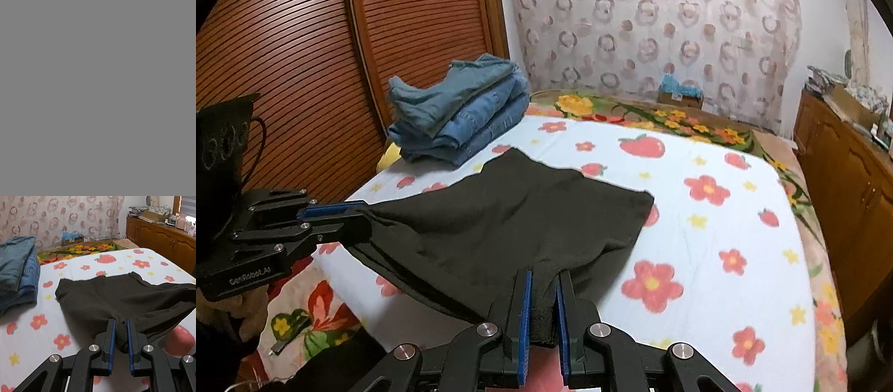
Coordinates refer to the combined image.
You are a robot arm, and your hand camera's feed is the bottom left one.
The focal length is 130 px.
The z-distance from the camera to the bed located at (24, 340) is 223 mm.
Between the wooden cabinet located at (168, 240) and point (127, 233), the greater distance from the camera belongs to point (127, 233).
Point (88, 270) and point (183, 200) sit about 2042 mm from each other.
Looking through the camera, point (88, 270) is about 419 mm away.
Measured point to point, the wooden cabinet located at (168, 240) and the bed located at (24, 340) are 1741 mm apart.
